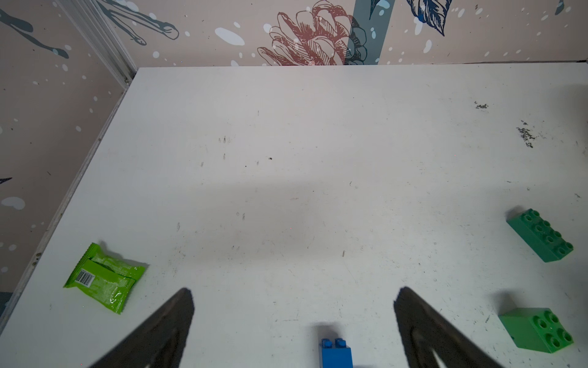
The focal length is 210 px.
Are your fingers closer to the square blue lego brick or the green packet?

square blue lego brick

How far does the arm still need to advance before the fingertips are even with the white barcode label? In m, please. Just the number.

0.121

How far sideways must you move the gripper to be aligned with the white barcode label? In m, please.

left 0.267

